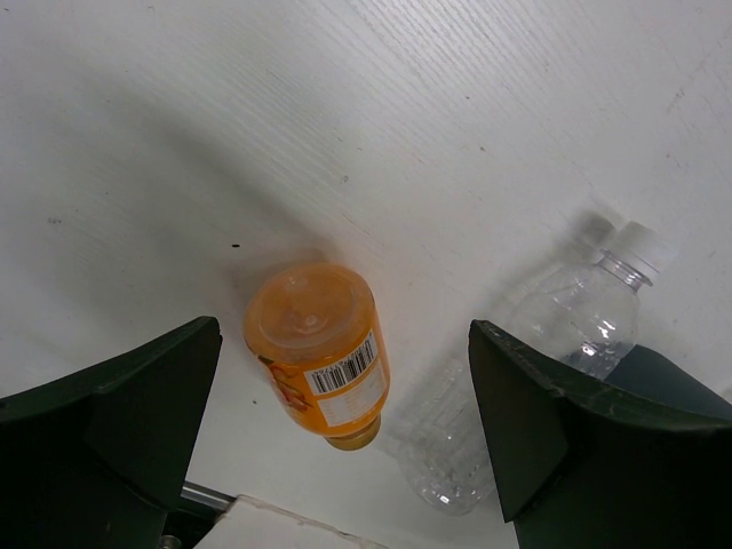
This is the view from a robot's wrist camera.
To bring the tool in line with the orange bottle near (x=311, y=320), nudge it left.
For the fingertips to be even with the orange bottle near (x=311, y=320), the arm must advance 3.3cm.
